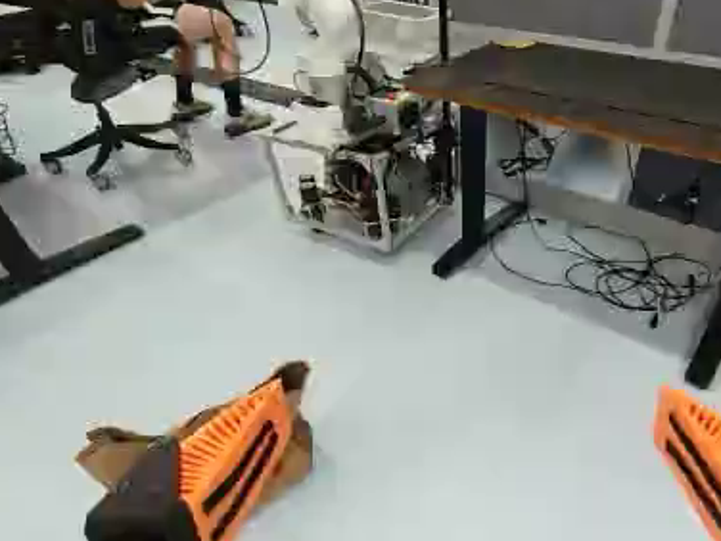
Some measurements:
**For this image, determine the depth of pixel (595,87). I need it in inches. A rough figure will do. Leave out the unit.**
44

**Does the camera see pixel (279,503) from a shorter distance than pixel (137,507)? Answer yes or no.**
no

**Is pixel (478,242) nearer to the camera than pixel (700,108), or the other way round?**
pixel (700,108)

**How far does pixel (654,123) lie from the point of view of this shot (inches)? A rough figure will do. Leave out the unit.**
35

**How far is pixel (447,79) from me, looking through this camera (inches)? A rough figure will do. Leave out the unit.**
50

**How far is pixel (478,242) to pixel (700,108) (inches)? A rough figure will do. Leave out the unit.**
34

**How much is the distance from pixel (137,507) to pixel (595,87) (inches)? A rough figure will do. Leave out the unit.**
51

